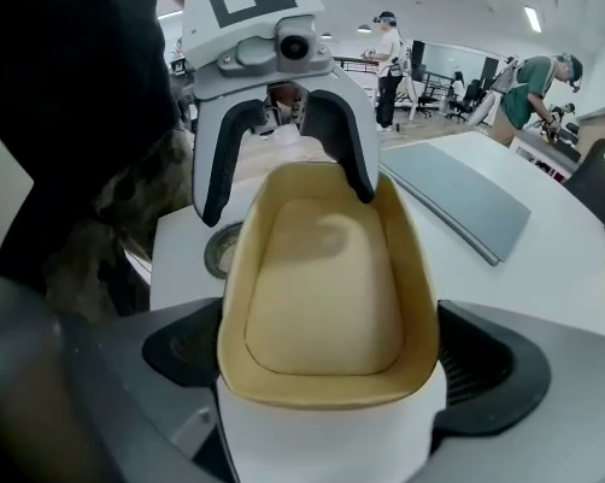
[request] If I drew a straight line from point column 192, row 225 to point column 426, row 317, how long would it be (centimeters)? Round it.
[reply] 23 cm
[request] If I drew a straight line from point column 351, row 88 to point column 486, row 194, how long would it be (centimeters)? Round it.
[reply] 23 cm
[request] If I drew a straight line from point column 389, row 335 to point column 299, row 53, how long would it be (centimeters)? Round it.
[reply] 20 cm
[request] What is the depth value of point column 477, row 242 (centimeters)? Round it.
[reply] 13 cm
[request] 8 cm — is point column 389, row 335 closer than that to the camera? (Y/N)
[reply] N
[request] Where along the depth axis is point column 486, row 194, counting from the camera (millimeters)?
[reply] 163 mm
